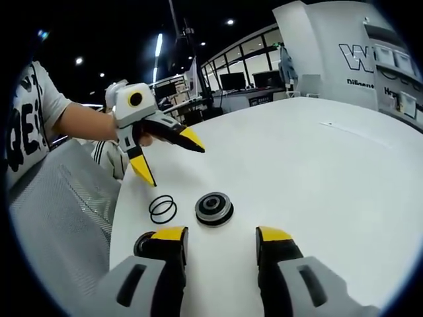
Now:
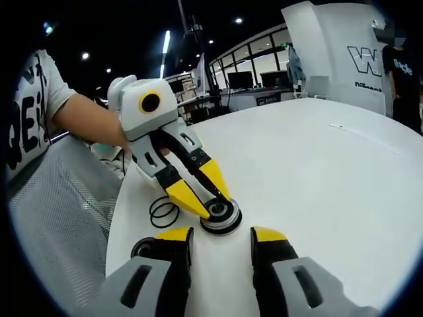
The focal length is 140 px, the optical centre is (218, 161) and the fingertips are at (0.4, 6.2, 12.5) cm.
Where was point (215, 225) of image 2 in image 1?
[208, 217]
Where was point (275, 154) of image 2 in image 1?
[267, 153]
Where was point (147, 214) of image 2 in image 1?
[147, 213]
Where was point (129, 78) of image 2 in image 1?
[121, 83]
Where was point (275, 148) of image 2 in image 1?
[267, 147]
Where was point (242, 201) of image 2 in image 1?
[235, 196]
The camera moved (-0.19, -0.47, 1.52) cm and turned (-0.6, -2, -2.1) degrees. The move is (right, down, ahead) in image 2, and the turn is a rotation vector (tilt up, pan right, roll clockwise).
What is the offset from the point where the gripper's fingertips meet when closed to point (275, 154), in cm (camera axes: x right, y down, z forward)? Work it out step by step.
Same point in image 1: (267, 153)
Lens distortion: small
Corrected for the turn = (267, 153) rotated by (0.6, 2, 2.1) degrees = (273, 153)
Parallax in x = 273 - 275 = -2 px, too small to triangulate
Estimated depth ≈ 24.2 cm
Right of the camera ≈ 10.5 cm
Down from the camera ≈ -1.4 cm
From the fingertips = (right, down, depth) - fingertips = (10.5, -1.4, 24.2) - (0.4, 6.2, 12.5) = (10.1, -7.6, 11.7) cm
If I closed now, would that point be between the fingertips? no
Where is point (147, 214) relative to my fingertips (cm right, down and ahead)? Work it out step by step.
Same point in image 1: (147, 213)
Lens distortion: too large to triangulate
Estimated depth ≈ 17.4 cm
Right of the camera ≈ -10.2 cm
Down from the camera ≈ 7.8 cm
From the fingertips = (right, down, depth) - fingertips = (-10.2, 7.8, 17.4) - (0.4, 6.2, 12.5) = (-10.6, 1.6, 4.9) cm
If I closed now, would that point be between the fingertips? no
